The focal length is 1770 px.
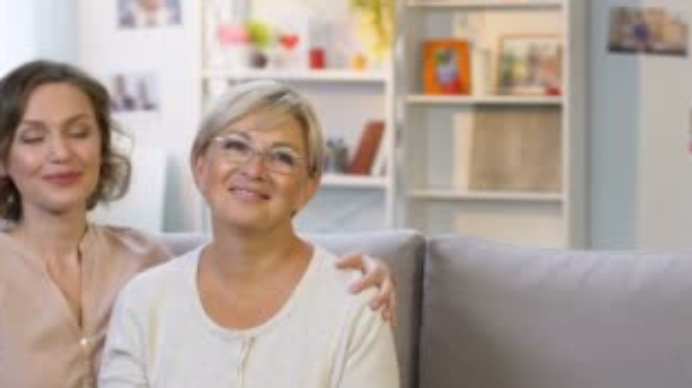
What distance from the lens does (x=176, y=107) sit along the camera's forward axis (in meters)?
6.84

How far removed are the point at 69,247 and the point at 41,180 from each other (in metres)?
0.12

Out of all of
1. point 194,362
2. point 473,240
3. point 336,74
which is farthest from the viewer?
point 336,74

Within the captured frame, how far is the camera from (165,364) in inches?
95.3

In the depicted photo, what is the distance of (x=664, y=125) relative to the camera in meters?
6.19

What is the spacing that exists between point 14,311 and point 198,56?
391 cm

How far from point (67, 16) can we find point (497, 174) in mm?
1856

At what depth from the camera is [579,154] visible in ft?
20.2

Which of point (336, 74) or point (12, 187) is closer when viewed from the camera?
point (12, 187)

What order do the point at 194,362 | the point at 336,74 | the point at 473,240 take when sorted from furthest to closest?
the point at 336,74 > the point at 473,240 > the point at 194,362

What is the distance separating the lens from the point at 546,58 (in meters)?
6.08

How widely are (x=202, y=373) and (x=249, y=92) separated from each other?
387 mm

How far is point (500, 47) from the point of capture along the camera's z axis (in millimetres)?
6177

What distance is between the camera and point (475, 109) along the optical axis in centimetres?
627

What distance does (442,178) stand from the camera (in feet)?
20.9

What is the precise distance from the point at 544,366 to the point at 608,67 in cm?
361

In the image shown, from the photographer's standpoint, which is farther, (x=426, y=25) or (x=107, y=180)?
(x=426, y=25)

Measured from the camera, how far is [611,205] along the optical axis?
20.6 ft

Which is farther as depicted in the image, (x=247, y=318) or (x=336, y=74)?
(x=336, y=74)

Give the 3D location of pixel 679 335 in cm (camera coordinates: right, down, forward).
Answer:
(51, 22, 271)

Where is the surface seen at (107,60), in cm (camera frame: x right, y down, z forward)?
(-93, -52, 694)

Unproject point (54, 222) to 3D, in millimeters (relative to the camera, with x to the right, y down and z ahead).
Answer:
(-431, 43, 2631)

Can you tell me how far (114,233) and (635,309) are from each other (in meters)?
0.82
